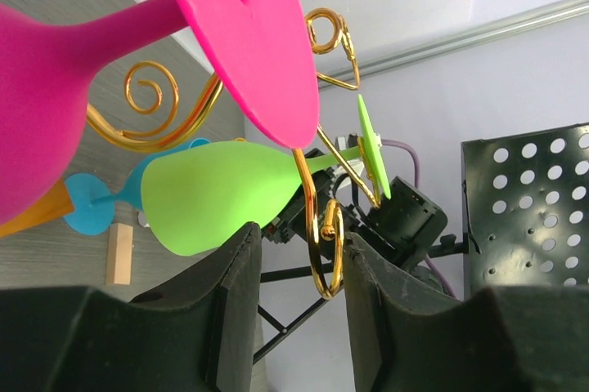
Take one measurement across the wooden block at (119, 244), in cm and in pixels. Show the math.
Actual size ≈ 7.4 cm
Opposite edges: (118, 283), (121, 223)
Apparent size = √((121 - 118)² + (283 - 223)²) = 60 px
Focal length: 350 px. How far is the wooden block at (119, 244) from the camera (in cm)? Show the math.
Depth = focal length × actual size / apparent size = 350 × 7.4 / 60 = 43.2 cm
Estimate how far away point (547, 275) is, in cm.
61.2
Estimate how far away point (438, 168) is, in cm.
80.1
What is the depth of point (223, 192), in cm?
24.0
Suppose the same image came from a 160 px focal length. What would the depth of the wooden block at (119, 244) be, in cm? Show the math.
Depth = focal length × actual size / apparent size = 160 × 7.4 / 60 = 19.7 cm
